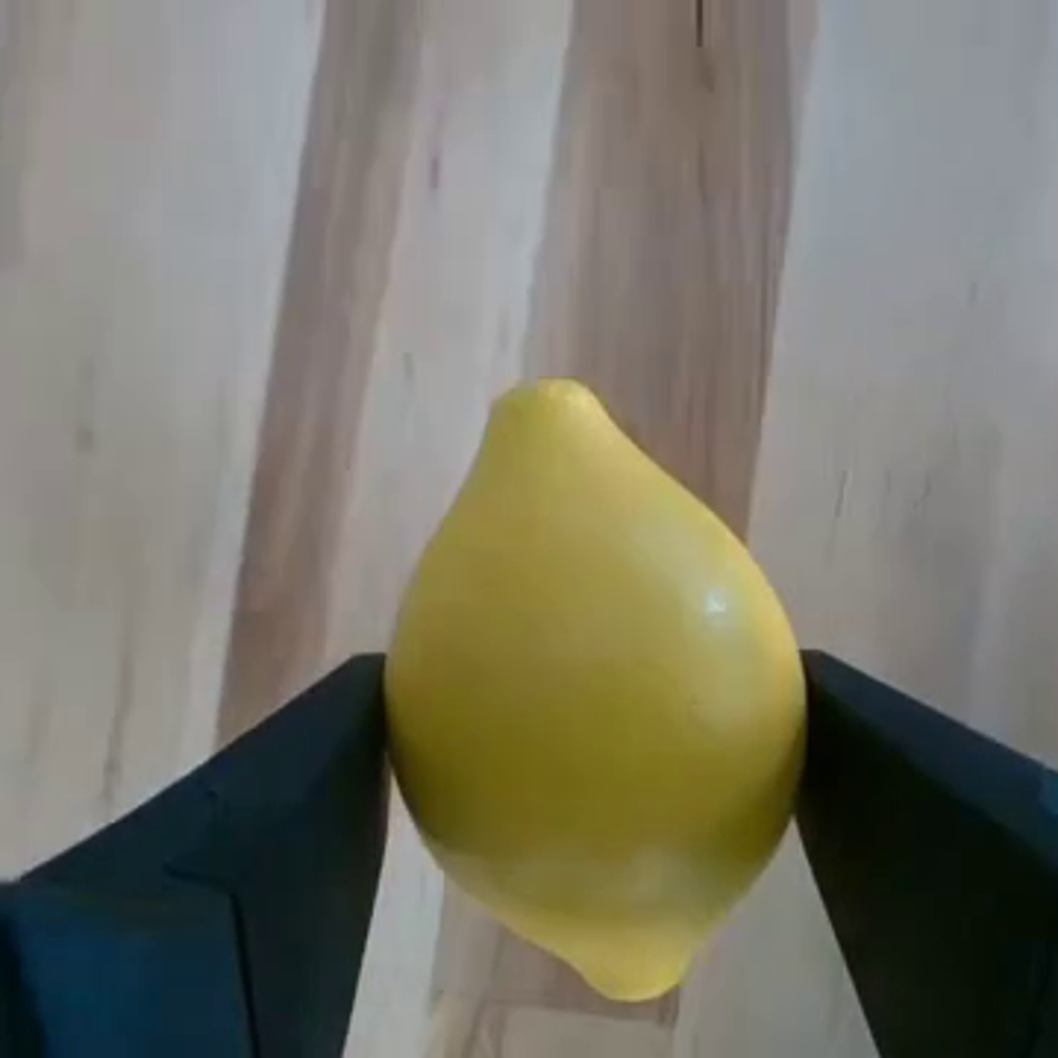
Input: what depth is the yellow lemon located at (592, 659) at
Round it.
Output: approximately 9 cm
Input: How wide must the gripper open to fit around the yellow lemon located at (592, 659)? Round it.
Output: approximately 4 cm
